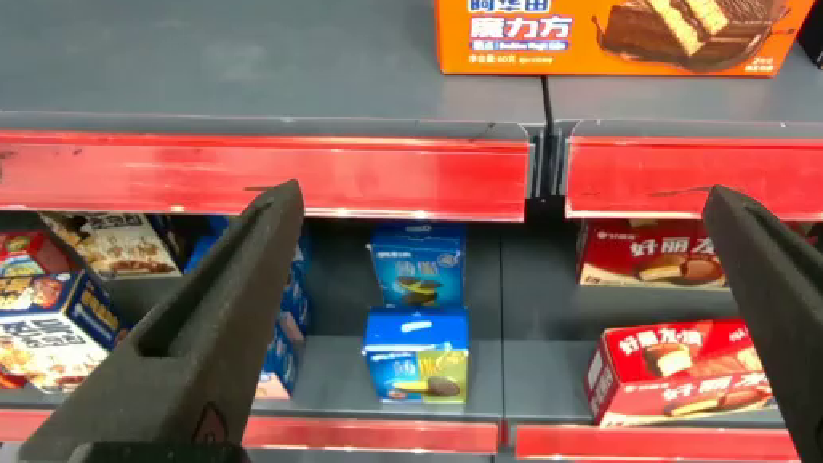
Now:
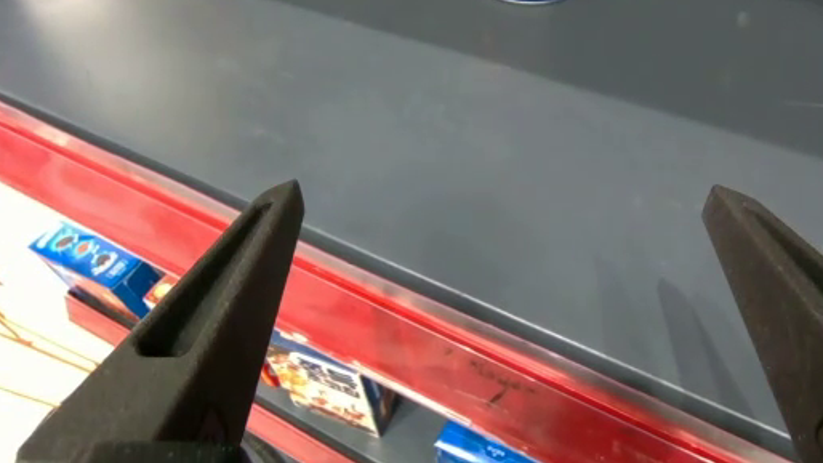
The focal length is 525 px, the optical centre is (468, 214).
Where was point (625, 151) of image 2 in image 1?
[128, 5]
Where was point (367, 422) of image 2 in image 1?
hidden
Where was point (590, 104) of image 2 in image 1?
out of view
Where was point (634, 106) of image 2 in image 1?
out of view
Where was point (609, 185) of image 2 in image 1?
[110, 26]
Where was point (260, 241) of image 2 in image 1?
on the gripper
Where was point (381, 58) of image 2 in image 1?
out of view
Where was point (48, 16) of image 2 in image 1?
out of view
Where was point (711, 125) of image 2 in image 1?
out of view
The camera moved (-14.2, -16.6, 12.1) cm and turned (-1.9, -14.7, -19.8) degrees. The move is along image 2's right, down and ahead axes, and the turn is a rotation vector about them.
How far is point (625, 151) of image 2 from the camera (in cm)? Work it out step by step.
Same point in image 1: (128, 5)
Lens distortion: small
Without the rotation = (128, 5) rotated by (1.9, 14.7, 19.8) degrees = (371, -66)
Parallax in x = 371 - 625 = -254 px
Pixels from centre = 371 - 468 = -97 px
Depth = (focal length * move right - pixels from centre * move ahead) / parallax = (525 * (-14.2) - (-97) * 12.1) / (-254) = (-7455 - (-1173.7)) / (-254) = -6281.3 / (-254) = 24.7 cm
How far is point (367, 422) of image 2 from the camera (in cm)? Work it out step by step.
Same point in image 1: hidden, so can't triangulate
Estimated depth ~ 50.9 cm
